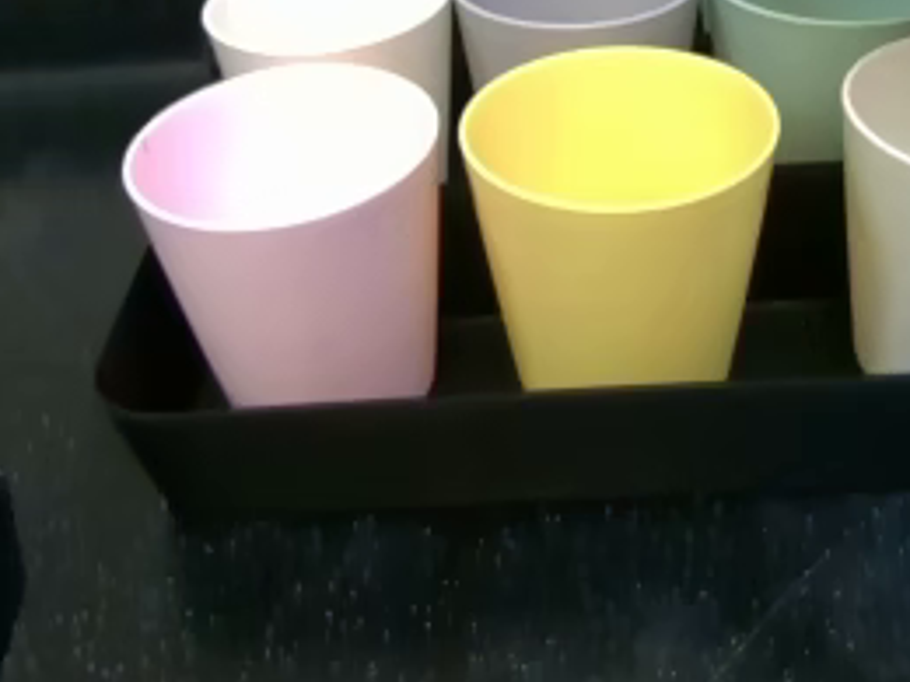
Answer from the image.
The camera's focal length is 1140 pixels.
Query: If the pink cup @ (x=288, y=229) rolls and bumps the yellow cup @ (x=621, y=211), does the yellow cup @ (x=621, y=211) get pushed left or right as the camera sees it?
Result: Right
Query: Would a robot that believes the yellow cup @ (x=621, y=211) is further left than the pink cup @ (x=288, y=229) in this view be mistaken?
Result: Yes
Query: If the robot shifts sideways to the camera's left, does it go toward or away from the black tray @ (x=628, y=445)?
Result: Away from
